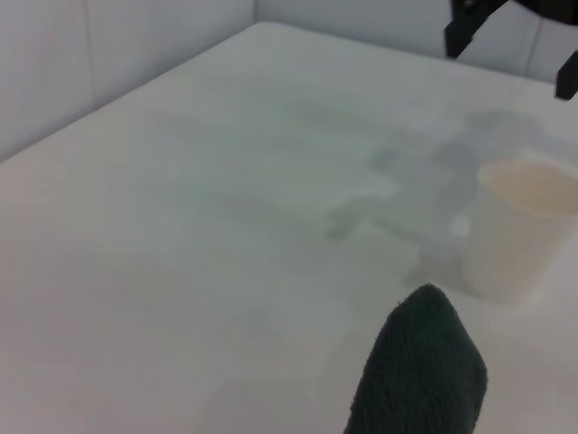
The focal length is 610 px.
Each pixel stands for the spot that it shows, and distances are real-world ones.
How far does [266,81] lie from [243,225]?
28.6 cm

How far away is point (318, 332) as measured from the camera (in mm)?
372

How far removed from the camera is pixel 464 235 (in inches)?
18.90

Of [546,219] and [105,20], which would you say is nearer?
[546,219]

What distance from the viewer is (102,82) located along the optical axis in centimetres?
60.3

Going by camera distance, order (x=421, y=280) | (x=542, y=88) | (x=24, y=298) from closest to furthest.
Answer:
(x=24, y=298), (x=421, y=280), (x=542, y=88)

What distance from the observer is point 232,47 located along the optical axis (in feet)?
2.52

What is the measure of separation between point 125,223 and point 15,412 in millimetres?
167

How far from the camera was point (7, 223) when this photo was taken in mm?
423

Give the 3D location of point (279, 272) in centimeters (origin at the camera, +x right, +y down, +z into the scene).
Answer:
(-0.7, 3.8, 41.4)

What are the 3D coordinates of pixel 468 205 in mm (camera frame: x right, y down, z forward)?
(152, -10, 519)

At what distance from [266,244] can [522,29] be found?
0.55 metres

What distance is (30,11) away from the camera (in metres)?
0.49

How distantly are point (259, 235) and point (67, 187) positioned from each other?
0.506 ft

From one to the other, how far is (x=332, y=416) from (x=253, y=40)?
590mm

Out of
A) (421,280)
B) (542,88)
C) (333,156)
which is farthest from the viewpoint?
(542,88)

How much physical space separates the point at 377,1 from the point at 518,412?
0.64 m

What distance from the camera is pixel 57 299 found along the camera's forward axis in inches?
14.49

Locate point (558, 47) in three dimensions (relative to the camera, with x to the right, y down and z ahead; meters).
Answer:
(0.346, -0.218, 0.792)

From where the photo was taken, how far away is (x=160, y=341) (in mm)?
351

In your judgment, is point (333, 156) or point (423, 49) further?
point (423, 49)

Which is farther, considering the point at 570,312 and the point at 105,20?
the point at 105,20

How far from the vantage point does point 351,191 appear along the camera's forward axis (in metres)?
0.52
